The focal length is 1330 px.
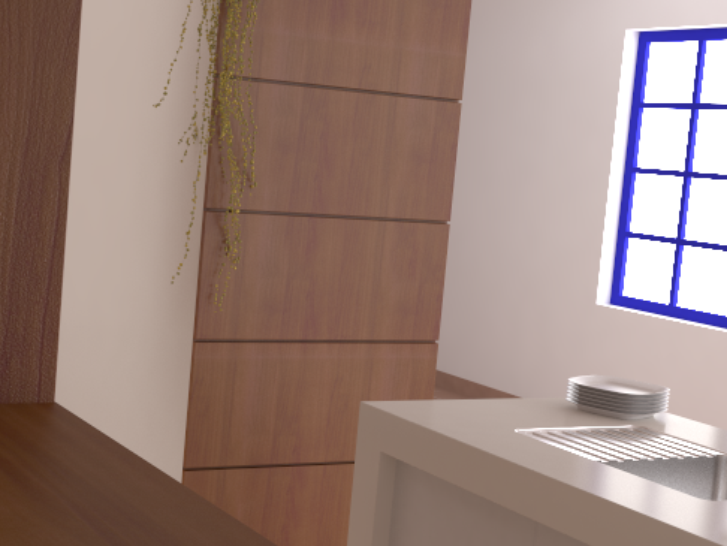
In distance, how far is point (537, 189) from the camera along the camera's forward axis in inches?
298

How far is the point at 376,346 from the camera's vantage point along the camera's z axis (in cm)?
435

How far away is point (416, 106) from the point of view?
170 inches

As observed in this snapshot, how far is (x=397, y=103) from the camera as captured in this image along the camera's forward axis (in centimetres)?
427

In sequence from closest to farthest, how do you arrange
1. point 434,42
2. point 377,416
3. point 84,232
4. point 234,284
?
point 377,416
point 234,284
point 434,42
point 84,232

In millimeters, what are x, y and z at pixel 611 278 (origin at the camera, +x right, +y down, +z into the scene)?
(1297, 31, 7173)

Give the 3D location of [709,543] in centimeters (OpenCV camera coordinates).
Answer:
(59, 46, 235)

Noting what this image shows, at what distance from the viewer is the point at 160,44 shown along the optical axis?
4.28 metres

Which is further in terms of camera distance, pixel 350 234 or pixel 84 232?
pixel 84 232

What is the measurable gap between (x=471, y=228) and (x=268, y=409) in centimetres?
407

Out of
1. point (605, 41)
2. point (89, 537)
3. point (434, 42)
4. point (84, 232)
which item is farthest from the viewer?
point (605, 41)

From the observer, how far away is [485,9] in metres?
8.00

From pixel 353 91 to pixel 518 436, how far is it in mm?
1506

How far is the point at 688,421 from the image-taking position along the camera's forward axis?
137 inches

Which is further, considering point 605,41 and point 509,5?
point 509,5

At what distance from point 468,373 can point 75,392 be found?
3606 mm

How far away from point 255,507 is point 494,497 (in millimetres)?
1497

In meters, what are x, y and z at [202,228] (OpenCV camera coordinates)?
(-0.49, -0.14, 3.98)

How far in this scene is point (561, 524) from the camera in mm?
2667

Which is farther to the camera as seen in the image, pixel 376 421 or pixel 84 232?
pixel 84 232

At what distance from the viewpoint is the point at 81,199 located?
191 inches

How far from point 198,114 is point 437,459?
1507 mm

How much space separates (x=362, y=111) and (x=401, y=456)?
1.43 m
